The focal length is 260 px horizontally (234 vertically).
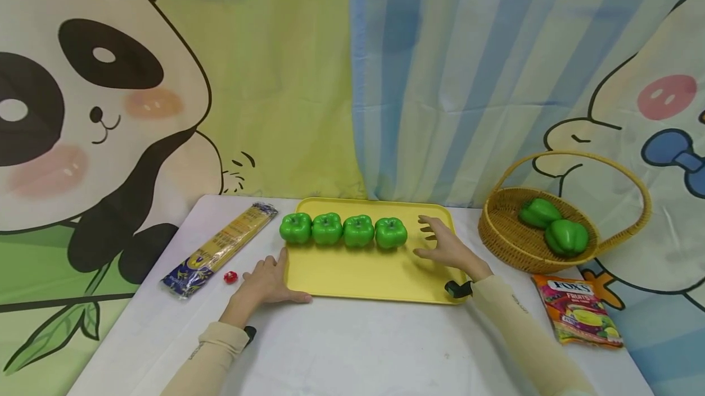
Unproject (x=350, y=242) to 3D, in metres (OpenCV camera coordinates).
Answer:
(-0.005, 0.114, 0.604)

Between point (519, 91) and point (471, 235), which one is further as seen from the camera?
point (471, 235)

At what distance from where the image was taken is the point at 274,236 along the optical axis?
673 mm

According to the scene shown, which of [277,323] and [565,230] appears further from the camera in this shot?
[565,230]

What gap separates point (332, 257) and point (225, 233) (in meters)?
0.27

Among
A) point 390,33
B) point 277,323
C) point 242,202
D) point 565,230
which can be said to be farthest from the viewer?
point 242,202

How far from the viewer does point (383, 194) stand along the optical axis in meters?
0.74

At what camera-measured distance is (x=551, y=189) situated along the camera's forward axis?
71.5 centimetres

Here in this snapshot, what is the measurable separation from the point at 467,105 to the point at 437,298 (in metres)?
0.45

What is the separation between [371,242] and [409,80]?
0.41 meters

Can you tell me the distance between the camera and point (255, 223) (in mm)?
678

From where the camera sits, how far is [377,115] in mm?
544

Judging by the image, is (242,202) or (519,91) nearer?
(519,91)

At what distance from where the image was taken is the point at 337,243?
2.147 ft

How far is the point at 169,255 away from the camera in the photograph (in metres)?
0.64

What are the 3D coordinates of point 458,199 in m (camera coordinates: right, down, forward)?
(0.297, 0.006, 0.738)

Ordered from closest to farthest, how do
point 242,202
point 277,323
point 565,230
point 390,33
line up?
point 390,33, point 277,323, point 565,230, point 242,202

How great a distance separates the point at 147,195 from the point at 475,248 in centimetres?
77.5

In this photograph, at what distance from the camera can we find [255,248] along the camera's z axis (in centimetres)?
64.1

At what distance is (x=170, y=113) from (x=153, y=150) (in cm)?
9.7

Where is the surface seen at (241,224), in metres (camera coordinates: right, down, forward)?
(-0.279, 0.075, 0.668)

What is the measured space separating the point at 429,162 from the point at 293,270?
433 mm

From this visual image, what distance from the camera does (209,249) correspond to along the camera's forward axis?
61.0 centimetres
